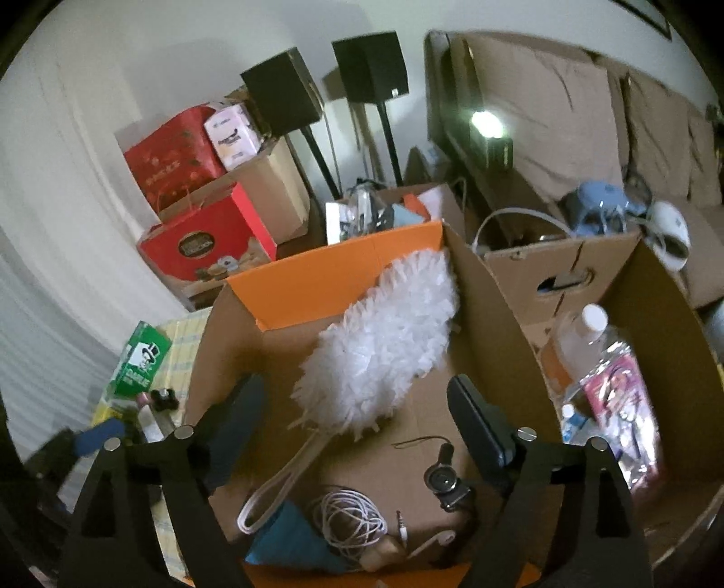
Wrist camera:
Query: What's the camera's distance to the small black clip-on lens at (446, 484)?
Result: It's 17.7 centimeters away.
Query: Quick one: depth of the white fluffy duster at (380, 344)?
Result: Roughly 20.9 centimeters from the viewpoint.
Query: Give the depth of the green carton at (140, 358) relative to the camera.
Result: I'd estimate 32.2 centimeters.
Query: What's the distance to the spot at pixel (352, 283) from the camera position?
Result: 29.0 centimeters or so.
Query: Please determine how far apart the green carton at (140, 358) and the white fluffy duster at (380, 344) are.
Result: Just about 36.4 centimeters.
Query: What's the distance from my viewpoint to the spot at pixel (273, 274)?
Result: Its depth is about 27.5 centimeters.
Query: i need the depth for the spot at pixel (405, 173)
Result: It's 100.5 centimeters away.
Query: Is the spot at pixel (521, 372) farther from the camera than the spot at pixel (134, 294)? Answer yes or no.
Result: no
